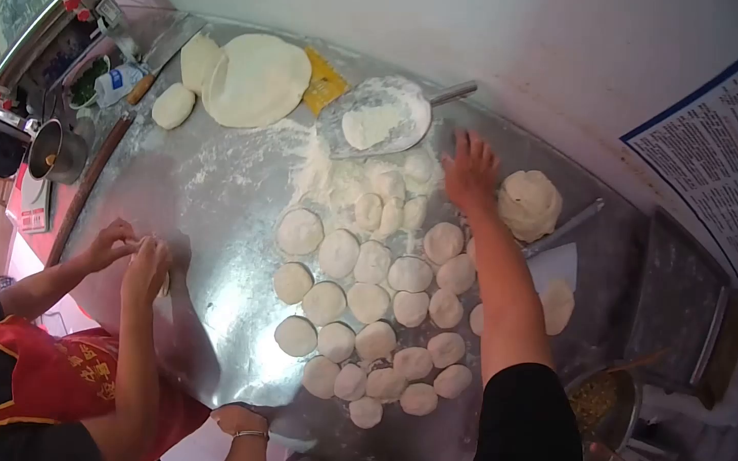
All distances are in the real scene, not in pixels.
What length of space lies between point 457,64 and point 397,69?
0.12m

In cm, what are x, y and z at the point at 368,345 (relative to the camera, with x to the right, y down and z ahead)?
(0.3, 20.0, 52.8)

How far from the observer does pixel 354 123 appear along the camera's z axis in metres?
0.55

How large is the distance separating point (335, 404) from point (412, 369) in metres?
0.16

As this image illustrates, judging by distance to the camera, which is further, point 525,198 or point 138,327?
point 525,198

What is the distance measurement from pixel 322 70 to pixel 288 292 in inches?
16.89

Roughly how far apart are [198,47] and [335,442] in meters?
0.85

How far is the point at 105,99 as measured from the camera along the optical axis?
1.562ft

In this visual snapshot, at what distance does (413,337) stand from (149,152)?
64.6 cm

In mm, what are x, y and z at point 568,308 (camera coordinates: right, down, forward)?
(411, 161, 540)

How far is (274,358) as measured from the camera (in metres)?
0.52

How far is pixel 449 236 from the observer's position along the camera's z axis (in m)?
0.54

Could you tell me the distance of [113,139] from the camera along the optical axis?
0.51 metres

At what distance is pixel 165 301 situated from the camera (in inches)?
20.25

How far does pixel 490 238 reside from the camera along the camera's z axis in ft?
1.46

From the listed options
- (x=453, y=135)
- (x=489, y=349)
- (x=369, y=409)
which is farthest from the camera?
(x=453, y=135)

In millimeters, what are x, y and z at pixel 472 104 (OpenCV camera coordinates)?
(221, -255, 592)

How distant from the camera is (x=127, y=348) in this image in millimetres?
340

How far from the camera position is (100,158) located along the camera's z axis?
1.652ft

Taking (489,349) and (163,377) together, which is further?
(163,377)

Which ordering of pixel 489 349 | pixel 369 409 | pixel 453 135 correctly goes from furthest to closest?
pixel 453 135, pixel 369 409, pixel 489 349

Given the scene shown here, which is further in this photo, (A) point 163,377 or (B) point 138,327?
(A) point 163,377

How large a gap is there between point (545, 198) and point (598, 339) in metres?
0.37
